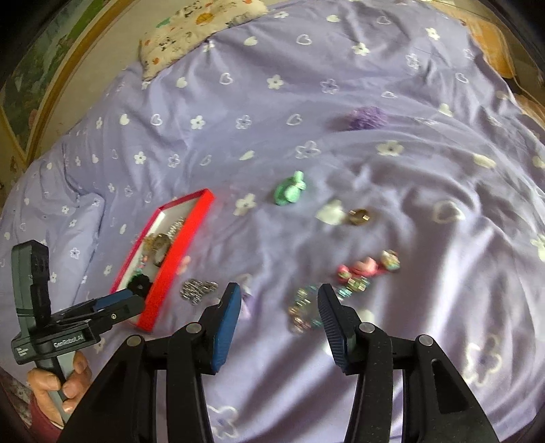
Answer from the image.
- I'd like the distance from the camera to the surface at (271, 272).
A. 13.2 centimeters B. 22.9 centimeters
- B. 22.9 centimeters
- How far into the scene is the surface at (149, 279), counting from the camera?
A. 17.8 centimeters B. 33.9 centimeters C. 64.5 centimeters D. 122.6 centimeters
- B. 33.9 centimeters
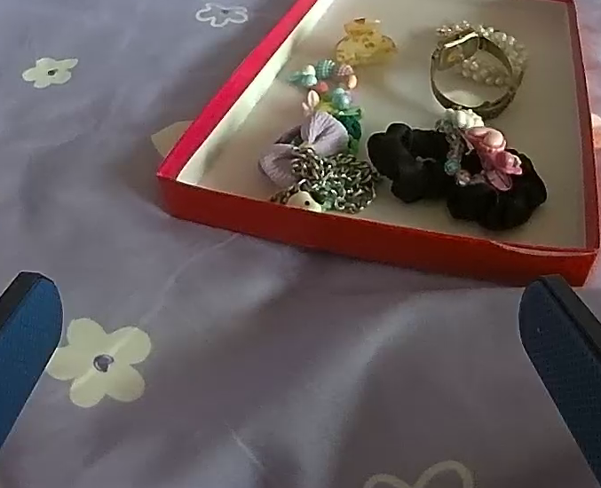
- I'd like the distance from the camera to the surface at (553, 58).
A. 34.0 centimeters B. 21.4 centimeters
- A. 34.0 centimeters
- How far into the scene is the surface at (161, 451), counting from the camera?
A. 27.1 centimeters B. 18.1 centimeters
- B. 18.1 centimeters
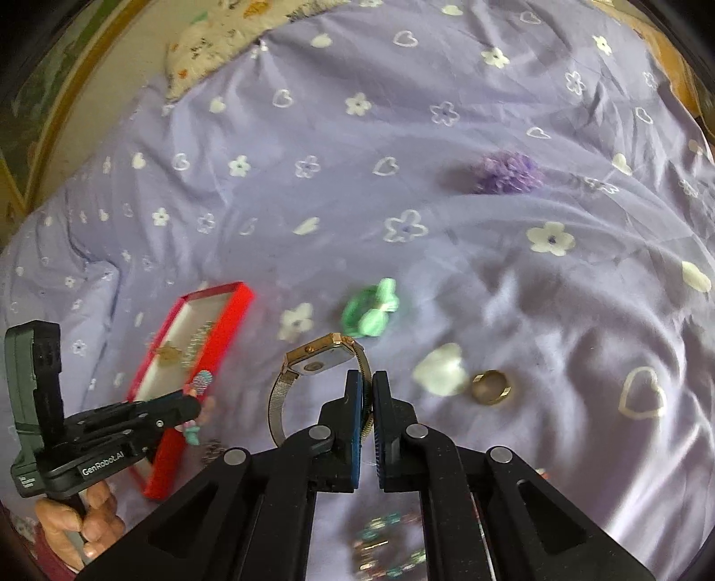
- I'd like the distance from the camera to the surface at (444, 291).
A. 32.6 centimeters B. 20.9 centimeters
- B. 20.9 centimeters
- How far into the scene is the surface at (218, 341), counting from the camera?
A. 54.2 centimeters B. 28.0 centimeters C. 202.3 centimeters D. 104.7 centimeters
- B. 28.0 centimeters
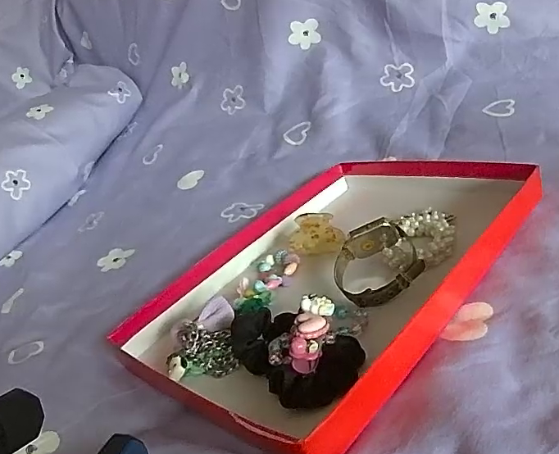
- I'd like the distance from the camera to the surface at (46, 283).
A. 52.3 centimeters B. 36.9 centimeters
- A. 52.3 centimeters
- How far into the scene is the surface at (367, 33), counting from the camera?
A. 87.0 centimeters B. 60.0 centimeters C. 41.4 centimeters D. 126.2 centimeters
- B. 60.0 centimeters
